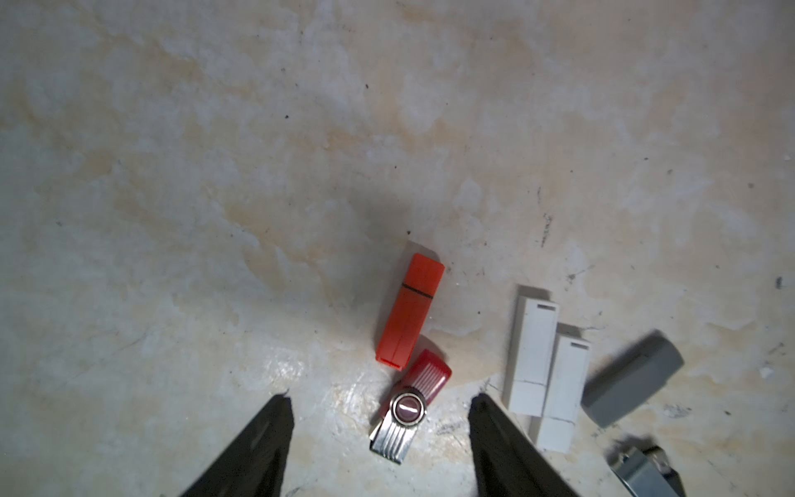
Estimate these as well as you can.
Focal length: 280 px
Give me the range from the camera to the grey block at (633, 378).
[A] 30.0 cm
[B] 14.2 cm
B

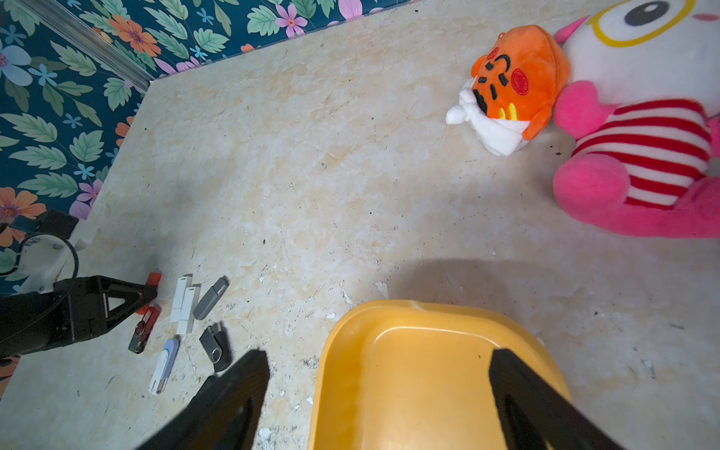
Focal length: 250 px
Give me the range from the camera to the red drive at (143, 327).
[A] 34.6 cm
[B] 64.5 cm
A

